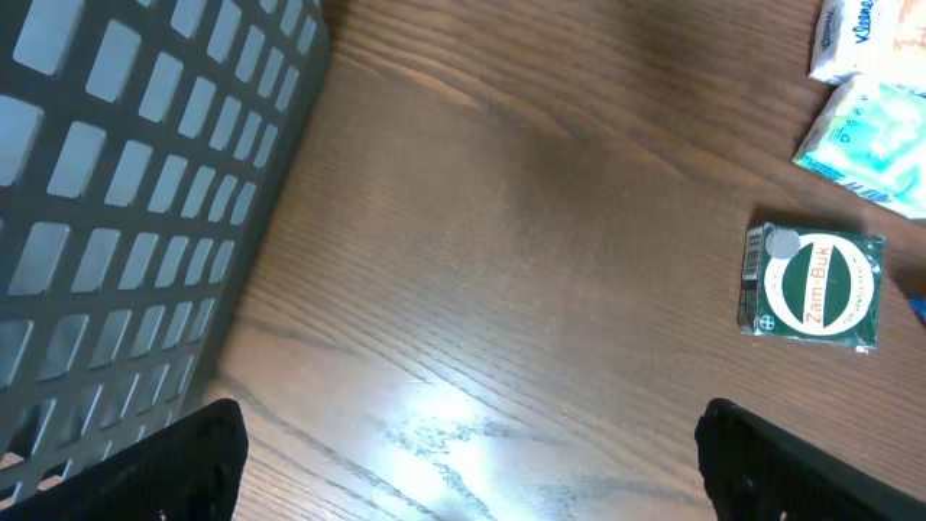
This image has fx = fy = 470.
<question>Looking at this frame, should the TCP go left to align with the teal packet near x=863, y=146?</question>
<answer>no</answer>
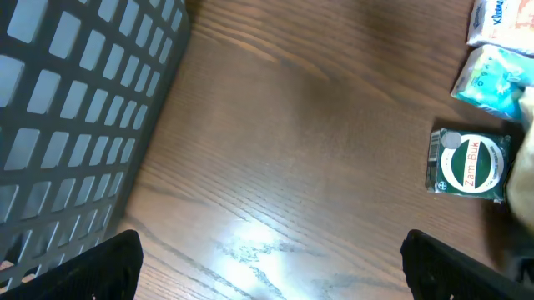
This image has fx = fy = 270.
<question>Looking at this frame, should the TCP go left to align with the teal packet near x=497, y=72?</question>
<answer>no</answer>
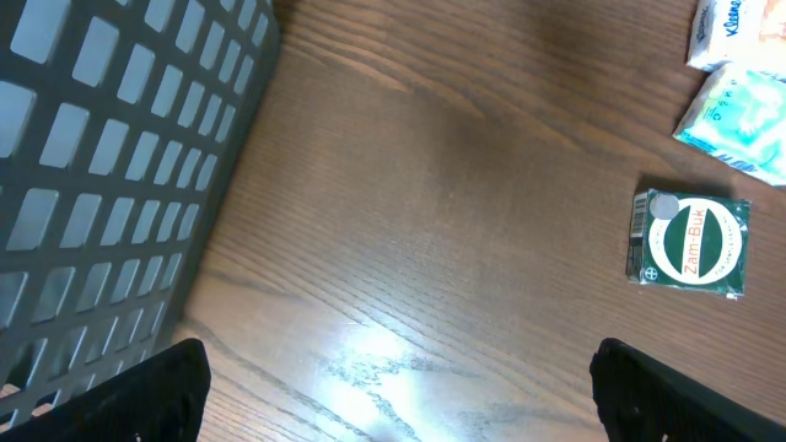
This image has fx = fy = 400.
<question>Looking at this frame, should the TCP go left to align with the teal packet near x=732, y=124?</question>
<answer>no</answer>
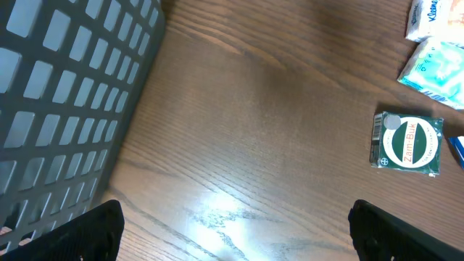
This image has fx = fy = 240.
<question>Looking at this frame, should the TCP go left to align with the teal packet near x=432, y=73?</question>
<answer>no</answer>
